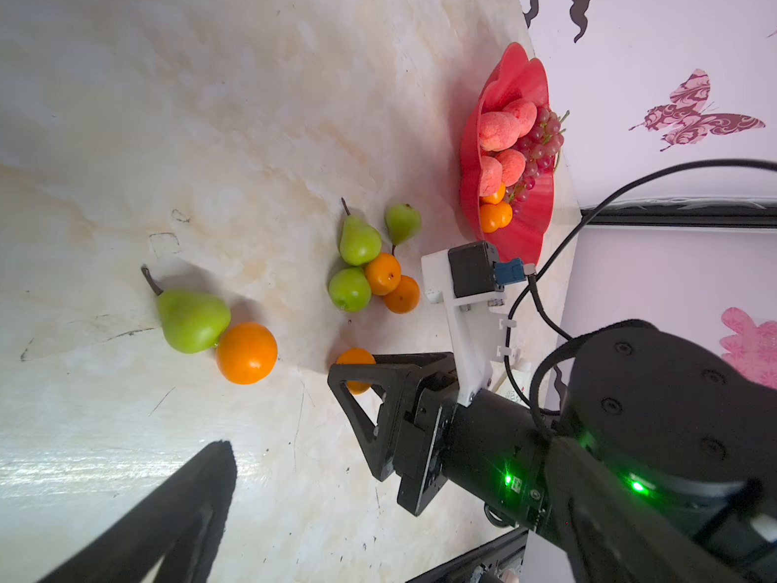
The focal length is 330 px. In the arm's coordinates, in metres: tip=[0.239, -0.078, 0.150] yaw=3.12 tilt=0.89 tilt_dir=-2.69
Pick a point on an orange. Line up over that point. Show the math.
Orange: pixel (246, 355)
Spot straight below the gripper: (198, 351)
Offset right in the picture ~ 0.015 m
Offset up in the picture ~ 0.000 m
Picture right, in the arm's axes = (cos(yaw), sin(yaw)) = (cos(3.12), sin(3.12)) = (-1.000, 0.022)
Picture up, in the arm's axes = (-sin(yaw), cos(yaw)) = (-0.022, -1.000)
Move = offset right * picture right + offset up * picture up = 0.015 * (-1.000, 0.022) + 0.000 * (-0.022, -1.000) = (-0.015, 0.000) m
Goal = tip + move = (0.239, -0.078) + (-0.015, 0.000) = (0.224, -0.078) m
Distance to move = sqrt((-0.015)**2 + 0.000**2) = 0.015 m
Lined up before moving (within 0.02 m)? 0.015 < 0.02, so yes
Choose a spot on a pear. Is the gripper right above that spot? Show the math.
Pear: pixel (193, 314)
Spot straight below the gripper: (198, 351)
Offset right in the picture ~ -0.010 m
Offset up in the picture ~ 0.025 m
Picture right, in the arm's axes = (cos(yaw), sin(yaw)) = (cos(3.12), sin(3.12)) = (-1.000, 0.022)
Picture up, in the arm's axes = (-sin(yaw), cos(yaw)) = (-0.022, -1.000)
Move = offset right * picture right + offset up * picture up = -0.010 * (-1.000, 0.022) + 0.025 * (-0.022, -1.000) = (0.009, -0.025) m
Goal = tip + move = (0.239, -0.078) + (0.009, -0.025) = (0.248, -0.103) m
Distance to move = sqrt(0.009**2 + (-0.025)**2) = 0.027 m
Lined up (within 0.02 m)? 0.027 >= 0.02, so no
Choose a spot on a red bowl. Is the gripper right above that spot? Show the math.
Red bowl: pixel (519, 79)
Spot straight below the gripper: (198, 351)
Offset right in the picture ~ 0.351 m
Offset up in the picture ~ 0.236 m
Picture right, in the arm's axes = (cos(yaw), sin(yaw)) = (cos(3.12), sin(3.12)) = (-1.000, 0.022)
Picture up, in the arm's axes = (-sin(yaw), cos(yaw)) = (-0.022, -1.000)
Move = offset right * picture right + offset up * picture up = 0.351 * (-1.000, 0.022) + 0.236 * (-0.022, -1.000) = (-0.356, -0.228) m
Goal = tip + move = (0.239, -0.078) + (-0.356, -0.228) = (-0.117, -0.306) m
Distance to move = sqrt((-0.356)**2 + (-0.228)**2) = 0.423 m
Lined up (within 0.02 m)? 0.423 >= 0.02, so no
